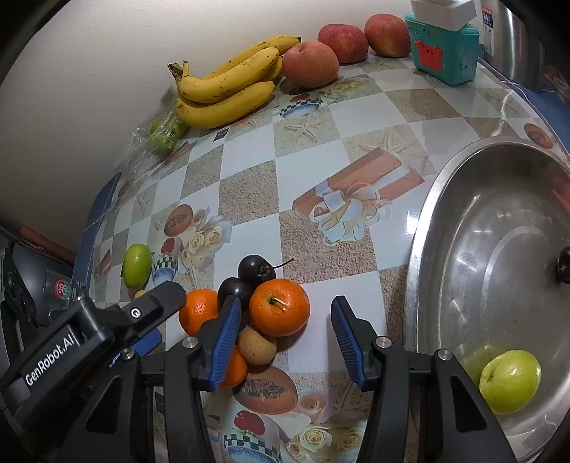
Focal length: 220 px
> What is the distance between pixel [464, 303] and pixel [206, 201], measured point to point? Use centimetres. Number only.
24.6
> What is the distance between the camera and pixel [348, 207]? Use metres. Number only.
0.153
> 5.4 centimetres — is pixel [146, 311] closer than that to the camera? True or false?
False
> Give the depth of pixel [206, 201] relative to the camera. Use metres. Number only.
0.222
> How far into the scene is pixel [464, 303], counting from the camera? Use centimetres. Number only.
9.7
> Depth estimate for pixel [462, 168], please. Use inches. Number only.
3.8
